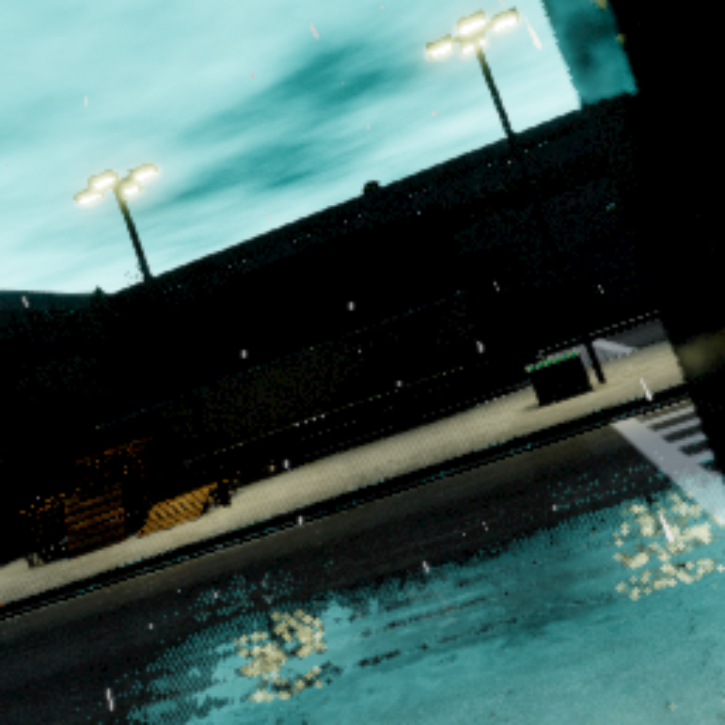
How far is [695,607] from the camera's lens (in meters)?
8.12

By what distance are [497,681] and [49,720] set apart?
6.41m

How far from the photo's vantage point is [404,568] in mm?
12916

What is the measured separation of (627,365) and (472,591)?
663 inches

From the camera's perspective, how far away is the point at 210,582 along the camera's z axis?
1683 centimetres

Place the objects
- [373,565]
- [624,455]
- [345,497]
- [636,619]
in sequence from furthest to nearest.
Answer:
[345,497] → [624,455] → [373,565] → [636,619]

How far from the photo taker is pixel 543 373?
76.7 ft

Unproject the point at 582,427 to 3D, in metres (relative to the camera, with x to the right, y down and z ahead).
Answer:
(4.54, 1.37, 19.38)

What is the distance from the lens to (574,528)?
12.0 m

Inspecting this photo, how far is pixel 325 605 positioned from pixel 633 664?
5.71 meters

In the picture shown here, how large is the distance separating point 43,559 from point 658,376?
735 inches

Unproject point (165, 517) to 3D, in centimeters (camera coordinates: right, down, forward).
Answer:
(-574, 448, 2576)

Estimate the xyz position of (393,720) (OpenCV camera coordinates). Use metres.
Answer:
(0.24, 3.06, 7.84)

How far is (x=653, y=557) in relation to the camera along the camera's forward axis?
9.83 meters

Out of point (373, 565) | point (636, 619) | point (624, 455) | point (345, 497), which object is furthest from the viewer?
point (345, 497)

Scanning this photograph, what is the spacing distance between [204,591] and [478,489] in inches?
209

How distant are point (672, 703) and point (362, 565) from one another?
7763 millimetres

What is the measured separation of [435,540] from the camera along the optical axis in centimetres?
1400

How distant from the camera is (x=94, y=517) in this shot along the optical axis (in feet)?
87.6

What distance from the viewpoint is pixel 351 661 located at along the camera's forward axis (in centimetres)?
973

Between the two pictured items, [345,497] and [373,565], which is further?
[345,497]
